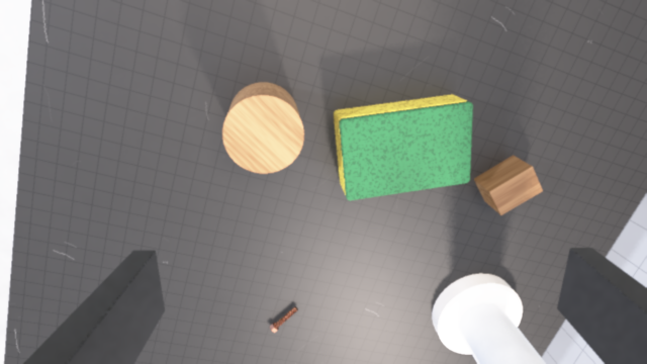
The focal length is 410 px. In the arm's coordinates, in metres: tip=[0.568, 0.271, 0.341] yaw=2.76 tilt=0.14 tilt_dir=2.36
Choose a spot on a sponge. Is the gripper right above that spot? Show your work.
Sponge: at (403, 146)
Spot straight below the gripper: (298, 100)
Offset right in the image ~ 0.079 m
Offset up in the image ~ -0.031 m
Image right, in the arm's axes = (cos(yaw), sin(yaw)) = (cos(2.76), sin(2.76)) = (-0.928, 0.372)
Image up, in the arm's axes = (-sin(yaw), cos(yaw)) = (-0.372, -0.928)
Move = offset right * image right + offset up * image up = 0.079 * (-0.928, 0.372) + (-0.031) * (-0.372, -0.928) = (-0.062, 0.058) m
Target = tip + move = (0.568, 0.271) + (-0.062, 0.058) = (0.506, 0.329) m
Length of the move = sqrt((-0.062)**2 + 0.058**2) = 0.085 m
Lined up (within 0.02 m)? 0.085 >= 0.02, so no
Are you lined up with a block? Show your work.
Block: at (509, 184)
Spot straight below the gripper: (298, 100)
Offset right in the image ~ 0.176 m
Offset up in the image ~ -0.071 m
Image right, in the arm's axes = (cos(yaw), sin(yaw)) = (cos(2.76), sin(2.76)) = (-0.928, 0.372)
Image up, in the arm's axes = (-sin(yaw), cos(yaw)) = (-0.372, -0.928)
Move = offset right * image right + offset up * image up = 0.176 * (-0.928, 0.372) + (-0.071) * (-0.372, -0.928) = (-0.137, 0.131) m
Target = tip + move = (0.568, 0.271) + (-0.137, 0.131) = (0.431, 0.402) m
Length of the move = sqrt((-0.137)**2 + 0.131**2) = 0.190 m
Lined up (within 0.02 m)? 0.190 >= 0.02, so no
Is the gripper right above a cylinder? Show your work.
Cylinder: at (263, 128)
Spot straight below the gripper: (298, 100)
Offset right in the image ~ -0.027 m
Offset up in the image ~ -0.008 m
Image right, in the arm's axes = (cos(yaw), sin(yaw)) = (cos(2.76), sin(2.76)) = (-0.928, 0.372)
Image up, in the arm's axes = (-sin(yaw), cos(yaw)) = (-0.372, -0.928)
Move = offset right * image right + offset up * image up = -0.027 * (-0.928, 0.372) + (-0.008) * (-0.372, -0.928) = (0.028, -0.003) m
Target = tip + move = (0.568, 0.271) + (0.028, -0.003) = (0.596, 0.268) m
Length of the move = sqrt(0.028**2 + (-0.003)**2) = 0.028 m
Lined up (within 0.02 m)? 0.028 >= 0.02, so no
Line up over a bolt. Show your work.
Bolt: at (284, 319)
Spot straight below the gripper: (298, 100)
Offset right in the image ~ -0.019 m
Offset up in the image ~ -0.212 m
Image right, in the arm's axes = (cos(yaw), sin(yaw)) = (cos(2.76), sin(2.76)) = (-0.928, 0.372)
Image up, in the arm's axes = (-sin(yaw), cos(yaw)) = (-0.372, -0.928)
Move = offset right * image right + offset up * image up = -0.019 * (-0.928, 0.372) + (-0.212) * (-0.372, -0.928) = (0.096, 0.190) m
Target = tip + move = (0.568, 0.271) + (0.096, 0.190) = (0.664, 0.461) m
Length of the move = sqrt(0.096**2 + 0.190**2) = 0.213 m
Already lined up (within 0.02 m)? 0.213 >= 0.02, so no
